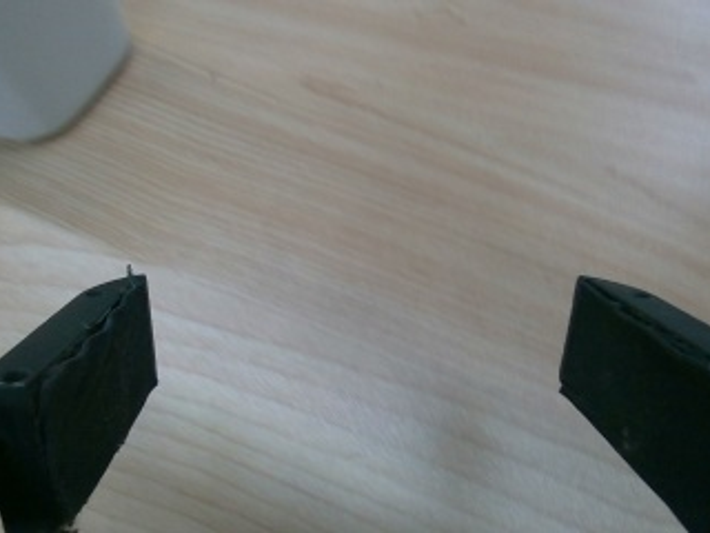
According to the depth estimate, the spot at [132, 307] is 8.3 cm from the camera.
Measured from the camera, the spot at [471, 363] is 14.3 cm away.
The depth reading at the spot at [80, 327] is 7.0 cm.
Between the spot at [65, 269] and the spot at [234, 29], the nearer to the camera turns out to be the spot at [65, 269].
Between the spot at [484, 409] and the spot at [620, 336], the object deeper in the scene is the spot at [484, 409].
